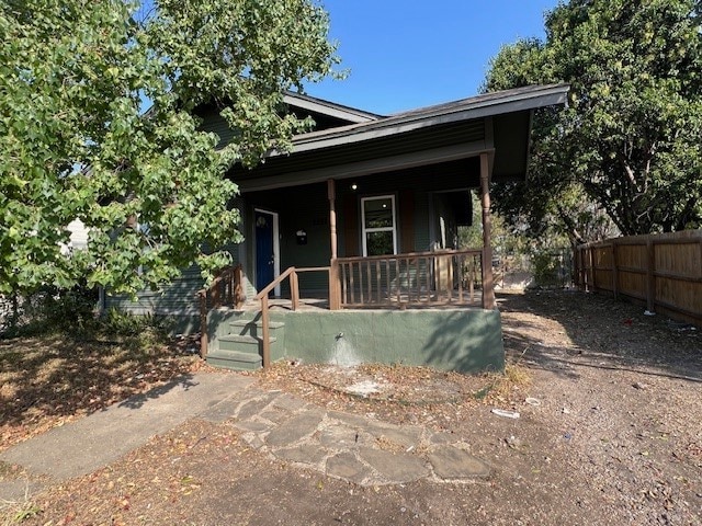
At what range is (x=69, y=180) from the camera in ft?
11.4

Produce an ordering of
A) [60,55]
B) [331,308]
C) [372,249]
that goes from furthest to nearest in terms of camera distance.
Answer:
[372,249] > [331,308] > [60,55]

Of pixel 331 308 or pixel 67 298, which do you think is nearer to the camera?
pixel 331 308

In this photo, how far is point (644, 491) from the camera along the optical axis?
9.14 ft

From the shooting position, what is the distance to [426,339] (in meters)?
5.61

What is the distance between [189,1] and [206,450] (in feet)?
20.4

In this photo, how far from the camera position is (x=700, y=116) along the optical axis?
9.50 metres

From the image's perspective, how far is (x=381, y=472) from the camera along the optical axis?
123 inches

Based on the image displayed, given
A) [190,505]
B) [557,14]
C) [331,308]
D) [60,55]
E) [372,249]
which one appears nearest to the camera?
[190,505]

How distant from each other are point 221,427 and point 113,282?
1829 millimetres

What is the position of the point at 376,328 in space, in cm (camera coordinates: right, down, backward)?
(39, 100, -589)

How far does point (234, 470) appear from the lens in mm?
3254

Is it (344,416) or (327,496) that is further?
(344,416)

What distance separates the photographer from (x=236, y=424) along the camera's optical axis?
162 inches

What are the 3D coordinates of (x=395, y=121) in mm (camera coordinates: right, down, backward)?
(648, -2072, -5633)

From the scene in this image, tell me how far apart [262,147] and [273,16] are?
2182mm

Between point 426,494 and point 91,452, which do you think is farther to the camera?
point 91,452

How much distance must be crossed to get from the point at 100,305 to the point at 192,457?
26.1ft

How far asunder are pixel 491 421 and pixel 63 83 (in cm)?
527

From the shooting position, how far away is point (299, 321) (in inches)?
251

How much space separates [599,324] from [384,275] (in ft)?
15.3

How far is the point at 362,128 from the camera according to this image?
19.3 ft

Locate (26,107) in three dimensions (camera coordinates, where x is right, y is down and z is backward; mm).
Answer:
(-2435, -1166, -2900)
